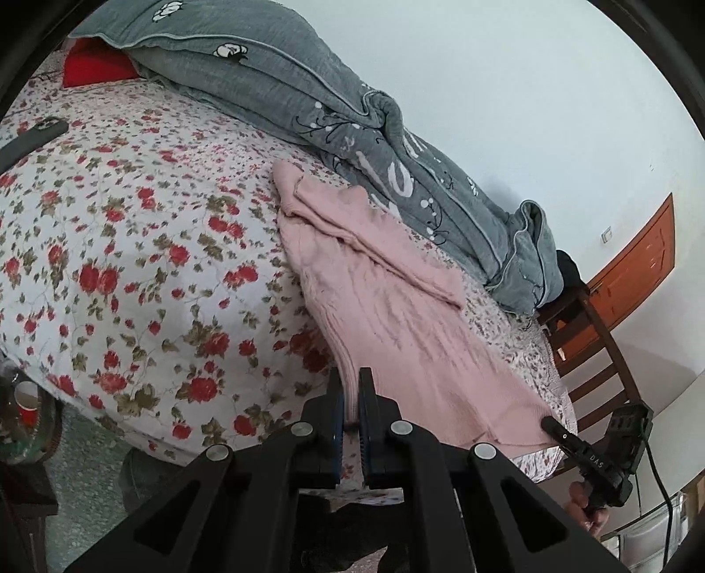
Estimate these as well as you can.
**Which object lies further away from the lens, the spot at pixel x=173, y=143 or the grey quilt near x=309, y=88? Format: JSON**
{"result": "grey quilt near x=309, y=88"}

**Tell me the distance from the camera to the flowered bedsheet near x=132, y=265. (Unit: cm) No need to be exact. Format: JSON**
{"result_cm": 17}

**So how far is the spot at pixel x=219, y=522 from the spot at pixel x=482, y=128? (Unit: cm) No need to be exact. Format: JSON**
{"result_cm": 114}

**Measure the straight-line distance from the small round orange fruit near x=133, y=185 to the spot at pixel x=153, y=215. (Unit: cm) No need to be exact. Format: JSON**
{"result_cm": null}

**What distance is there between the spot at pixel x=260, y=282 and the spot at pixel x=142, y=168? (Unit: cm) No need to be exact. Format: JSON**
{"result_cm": 21}

